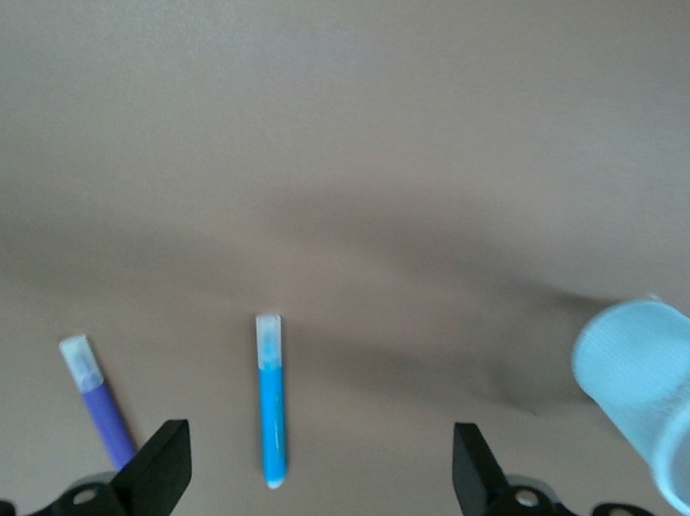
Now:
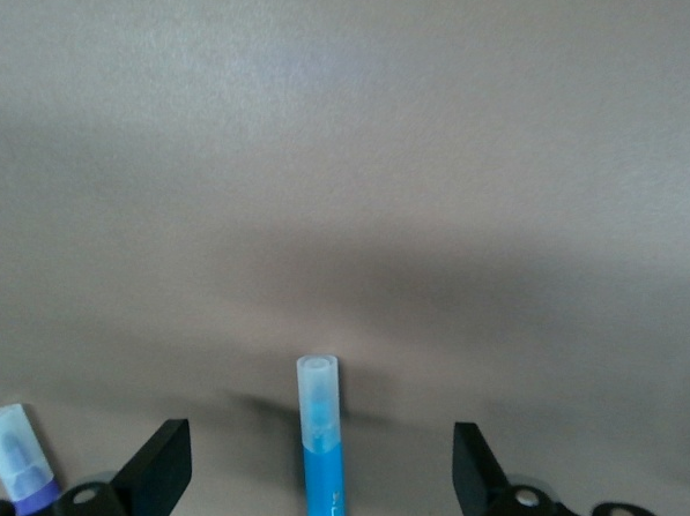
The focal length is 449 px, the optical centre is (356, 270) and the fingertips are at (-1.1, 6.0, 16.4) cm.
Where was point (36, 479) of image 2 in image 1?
[94, 381]
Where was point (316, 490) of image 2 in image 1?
[265, 394]
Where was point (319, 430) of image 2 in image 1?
[268, 358]
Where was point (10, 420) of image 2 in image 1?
[79, 345]
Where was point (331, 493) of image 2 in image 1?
[274, 397]
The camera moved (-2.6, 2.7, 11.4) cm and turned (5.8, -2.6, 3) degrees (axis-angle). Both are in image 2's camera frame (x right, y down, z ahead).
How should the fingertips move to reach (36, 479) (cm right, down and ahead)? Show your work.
Match in image 1: (94, 381)
Lens distortion: small
With the camera's turn undone = (94, 381) rotated by (-5.8, 2.6, -3) degrees = (120, 440)
Disparity in x = 120 - 36 = 84 px
Pixels from centre = 120 - 356 = -236 px
Depth = (focal length * move right - pixels from centre * move ahead) / disparity = (449 * (-2.6) - (-236) * 11.4) / 84 = (-1167.4 - (-2690.4)) / 84 = 1523 / 84 = 18.1 cm
Right of the camera ≈ -13.1 cm
Down from the camera ≈ 8.5 cm
From the fingertips = (right, down, depth) - fingertips = (-13.1, 8.5, 18.1) - (-1.1, 6.0, 16.4) = (-12.0, 2.5, 1.7) cm
Between the fingers? no
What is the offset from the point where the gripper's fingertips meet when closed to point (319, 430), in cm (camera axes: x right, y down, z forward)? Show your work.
Match in image 1: (268, 358)
Lens distortion: small
With the camera's turn undone = (268, 358) rotated by (-5.8, 2.6, -3) degrees = (293, 410)
Disparity in x = 293 - 319 = -26 px
Pixels from centre = 293 - 356 = -63 px
Depth = (focal length * move right - pixels from centre * move ahead) / disparity = (449 * (-2.6) - (-63) * 11.4) / (-26) = (-1167.4 - (-718.2)) / (-26) = -449.2 / (-26) = 17.3 cm
Right of the camera = (x - centre x) * depth / focal length = (319 - 356) * 17.3 / 449 = -1.4 cm
Down from the camera = (y - centre y) * depth / focal length = (430 - 270) * 17.3 / 449 = 6.2 cm
From the fingertips = (right, down, depth) - fingertips = (-1.4, 6.2, 17.3) - (-1.1, 6.0, 16.4) = (-0.3, 0.2, 0.9) cm
Between the fingers? maybe
